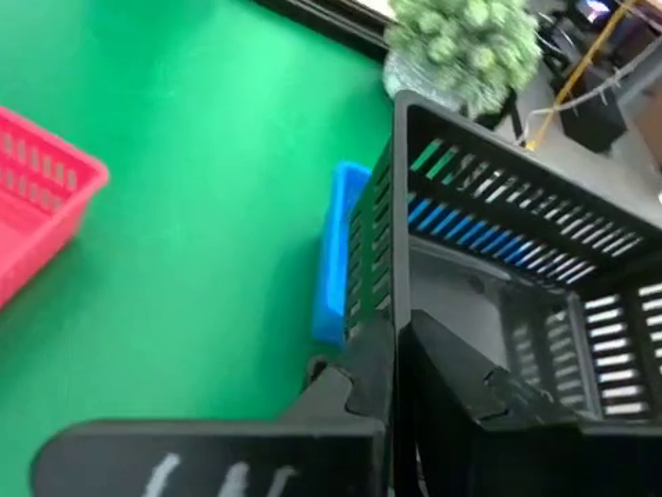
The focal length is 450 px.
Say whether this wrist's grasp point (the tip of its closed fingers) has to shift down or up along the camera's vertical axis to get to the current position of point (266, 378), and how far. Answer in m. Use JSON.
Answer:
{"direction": "down", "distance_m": 0.057}

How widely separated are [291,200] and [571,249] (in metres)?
0.203

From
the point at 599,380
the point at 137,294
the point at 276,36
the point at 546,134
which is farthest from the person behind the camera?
the point at 546,134

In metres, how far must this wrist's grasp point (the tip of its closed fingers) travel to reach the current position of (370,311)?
0.014

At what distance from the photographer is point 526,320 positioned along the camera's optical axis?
20.2 centimetres

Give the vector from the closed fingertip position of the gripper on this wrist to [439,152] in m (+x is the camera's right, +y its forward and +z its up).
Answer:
(0.022, 0.047, 0.053)

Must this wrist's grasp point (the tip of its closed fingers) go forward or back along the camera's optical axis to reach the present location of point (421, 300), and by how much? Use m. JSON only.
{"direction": "forward", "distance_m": 0.067}

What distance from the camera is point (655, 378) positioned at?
18.6 cm

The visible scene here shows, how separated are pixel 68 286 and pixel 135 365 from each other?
57 mm

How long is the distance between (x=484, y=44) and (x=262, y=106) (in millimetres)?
199

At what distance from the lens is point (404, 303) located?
10.0 centimetres

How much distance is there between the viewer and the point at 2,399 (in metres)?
0.210

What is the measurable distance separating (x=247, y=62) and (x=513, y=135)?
2.149 m

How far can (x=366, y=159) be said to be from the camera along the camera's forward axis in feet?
1.328

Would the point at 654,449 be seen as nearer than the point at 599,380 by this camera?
Yes

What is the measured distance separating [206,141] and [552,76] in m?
3.134

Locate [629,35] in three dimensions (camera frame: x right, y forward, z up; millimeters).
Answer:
(2043, 2967, 1458)

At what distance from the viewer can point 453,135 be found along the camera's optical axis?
150 millimetres

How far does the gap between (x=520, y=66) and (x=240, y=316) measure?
33.0cm

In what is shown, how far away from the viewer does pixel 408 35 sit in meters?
0.401

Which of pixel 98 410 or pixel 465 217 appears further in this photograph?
pixel 98 410

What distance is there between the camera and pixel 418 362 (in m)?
0.084

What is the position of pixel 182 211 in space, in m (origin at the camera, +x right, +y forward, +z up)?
(-0.097, 0.301, 0.024)

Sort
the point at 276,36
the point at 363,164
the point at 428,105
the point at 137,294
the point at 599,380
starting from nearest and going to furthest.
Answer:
the point at 428,105, the point at 599,380, the point at 137,294, the point at 363,164, the point at 276,36

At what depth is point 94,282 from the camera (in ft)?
0.834

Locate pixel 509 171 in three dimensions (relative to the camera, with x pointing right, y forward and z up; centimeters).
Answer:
(6.6, 16.4, 2.8)

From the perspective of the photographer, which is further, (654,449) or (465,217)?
(465,217)
